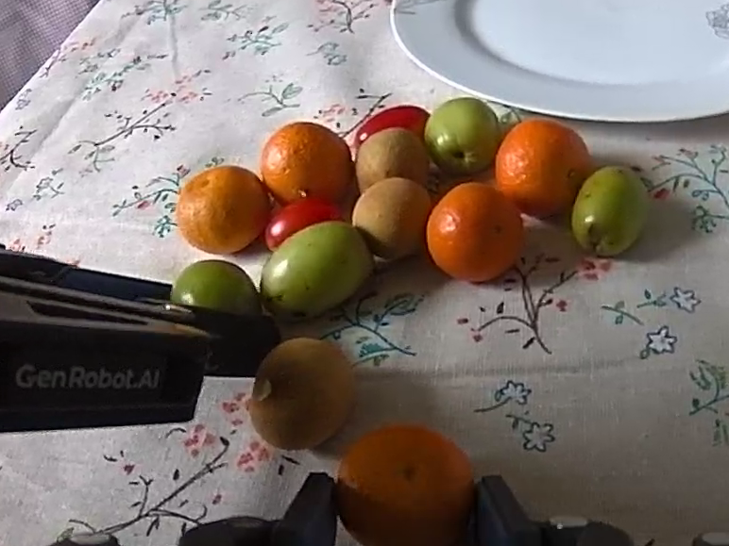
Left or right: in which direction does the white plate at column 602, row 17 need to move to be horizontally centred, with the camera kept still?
left
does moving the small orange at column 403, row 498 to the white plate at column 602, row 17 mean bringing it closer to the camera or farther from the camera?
farther
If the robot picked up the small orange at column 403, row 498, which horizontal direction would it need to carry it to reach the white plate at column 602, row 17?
right
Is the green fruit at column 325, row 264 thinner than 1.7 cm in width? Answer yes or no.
no
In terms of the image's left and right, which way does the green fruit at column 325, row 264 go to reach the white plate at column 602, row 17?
right
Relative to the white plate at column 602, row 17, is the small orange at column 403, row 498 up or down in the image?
down
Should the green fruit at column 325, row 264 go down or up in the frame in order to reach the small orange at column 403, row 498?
down
